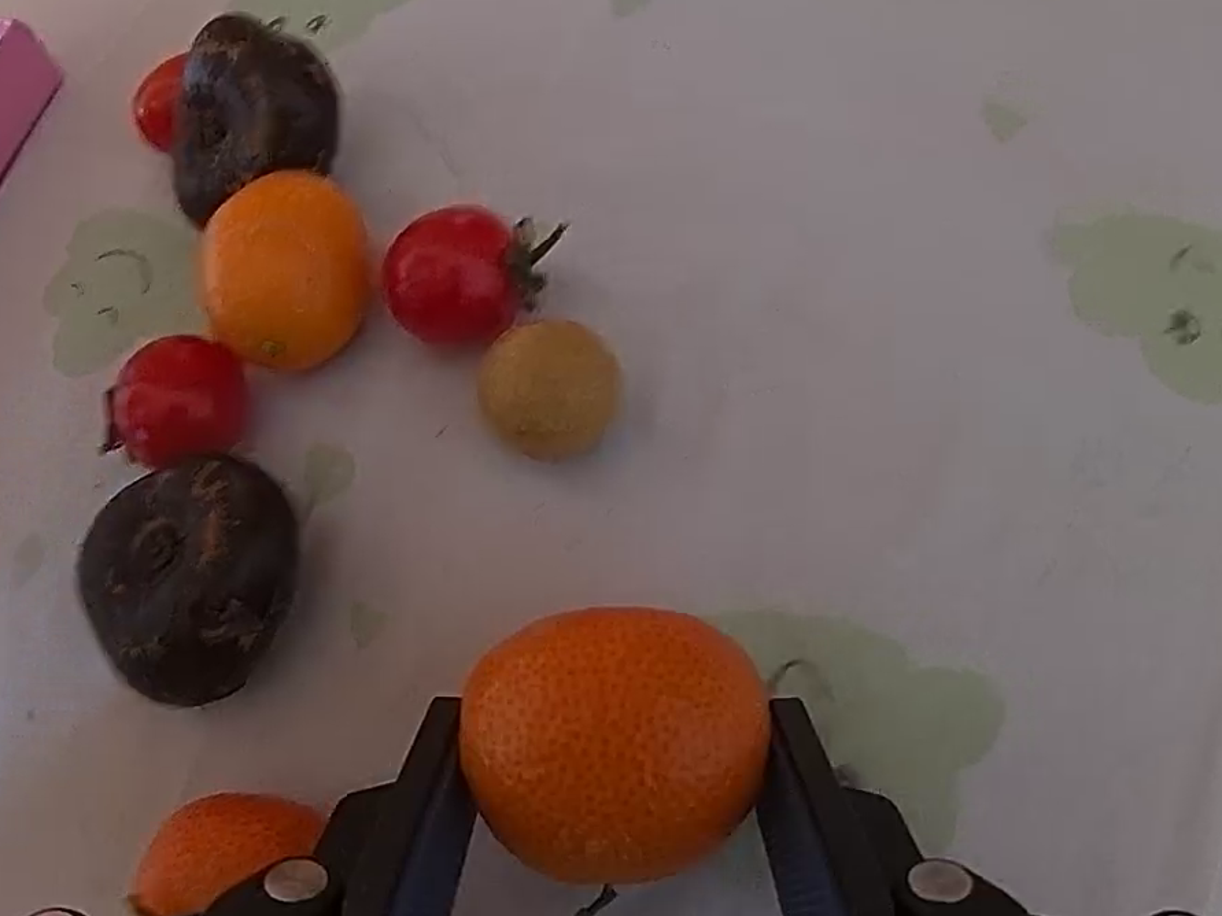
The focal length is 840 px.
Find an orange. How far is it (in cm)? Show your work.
Position in the image: (613, 741)
Endpoints: (460, 745), (767, 745)
Span in pixels = 767 − 460 = 307 px
Real span ≈ 3.8 cm
Distance from the camera = focal length × real span / span in pixels = 840 × 3.8 / 307 = 10.4 cm
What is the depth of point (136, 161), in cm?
19.0
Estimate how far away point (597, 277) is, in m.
0.155
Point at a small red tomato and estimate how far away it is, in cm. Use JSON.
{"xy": [178, 401], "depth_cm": 13.9}
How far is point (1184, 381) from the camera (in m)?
0.131
